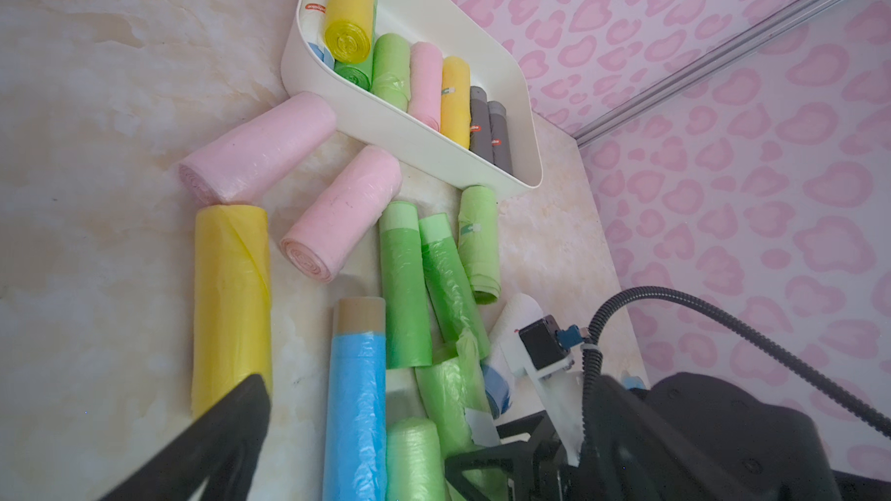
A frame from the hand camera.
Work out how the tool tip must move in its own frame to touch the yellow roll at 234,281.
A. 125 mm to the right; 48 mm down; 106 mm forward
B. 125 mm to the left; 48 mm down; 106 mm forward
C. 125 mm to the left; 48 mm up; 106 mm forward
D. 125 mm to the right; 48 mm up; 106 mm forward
B
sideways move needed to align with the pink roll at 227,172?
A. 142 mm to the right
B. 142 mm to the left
B
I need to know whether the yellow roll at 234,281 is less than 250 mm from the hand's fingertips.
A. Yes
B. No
A
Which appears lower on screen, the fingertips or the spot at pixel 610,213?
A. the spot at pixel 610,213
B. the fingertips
B
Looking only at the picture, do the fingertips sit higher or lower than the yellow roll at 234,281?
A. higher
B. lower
B
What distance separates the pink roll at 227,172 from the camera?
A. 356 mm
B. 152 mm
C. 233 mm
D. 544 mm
C
